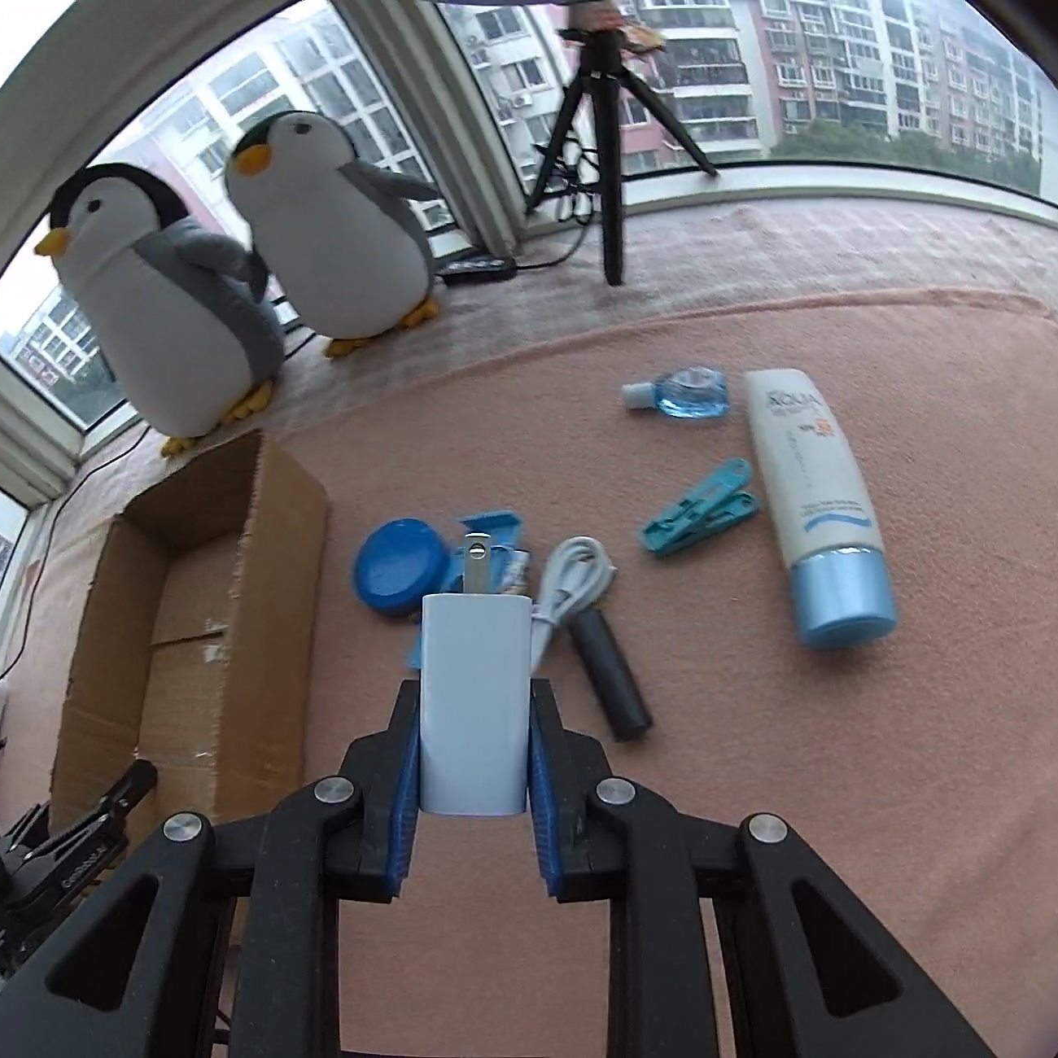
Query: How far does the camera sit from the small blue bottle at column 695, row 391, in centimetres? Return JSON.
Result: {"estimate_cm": 22.3}
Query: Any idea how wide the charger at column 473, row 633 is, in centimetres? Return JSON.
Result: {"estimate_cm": 2.3}
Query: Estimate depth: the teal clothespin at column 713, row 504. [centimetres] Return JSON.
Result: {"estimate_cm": 18.9}
